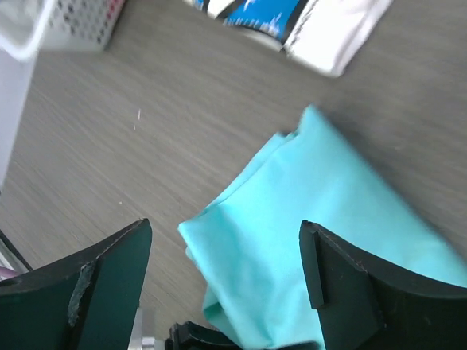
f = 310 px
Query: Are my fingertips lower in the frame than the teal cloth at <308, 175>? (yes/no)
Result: yes
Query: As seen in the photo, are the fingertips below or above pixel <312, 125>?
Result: below
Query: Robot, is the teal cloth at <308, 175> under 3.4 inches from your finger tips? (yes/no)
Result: no
